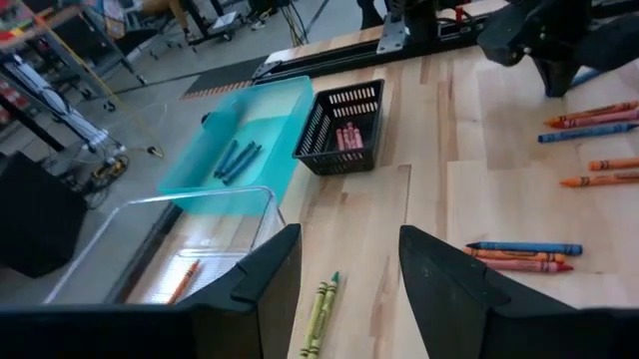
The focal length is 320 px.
Question: Quick one: lateral offset from the jaws to the longer blue crayon at [571, 249], in centimeters?
Answer: 20.5 cm right

Question: how do i move the hand so it points straight at the orange crayon at [515, 254], left/right and up/down
Give it in centimeters.
Answer: 16.5 cm right and 10.6 cm down

Question: How much further along its pointing direction must the tool tip go to reach the level of the longer blue crayon at [571, 249], in centimeters?
Answer: 14.5 cm

